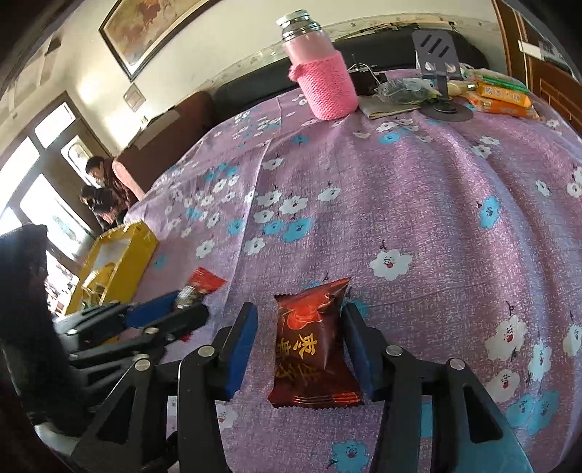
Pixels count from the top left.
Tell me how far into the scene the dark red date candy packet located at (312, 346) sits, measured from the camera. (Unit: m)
0.094 m
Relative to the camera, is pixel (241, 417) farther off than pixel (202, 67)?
nope
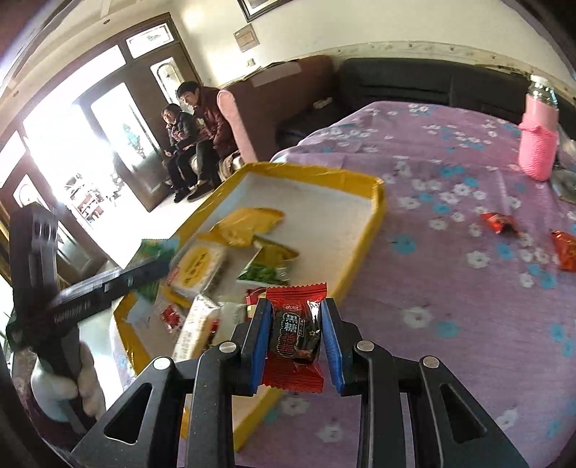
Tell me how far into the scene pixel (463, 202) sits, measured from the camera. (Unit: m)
0.218 m
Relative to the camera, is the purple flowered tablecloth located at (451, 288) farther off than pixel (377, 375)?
yep
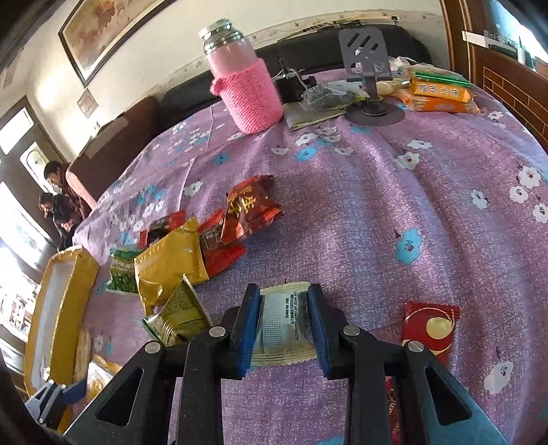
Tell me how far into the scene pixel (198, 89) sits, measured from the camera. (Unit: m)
1.231 m
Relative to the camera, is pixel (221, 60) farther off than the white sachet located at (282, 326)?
yep
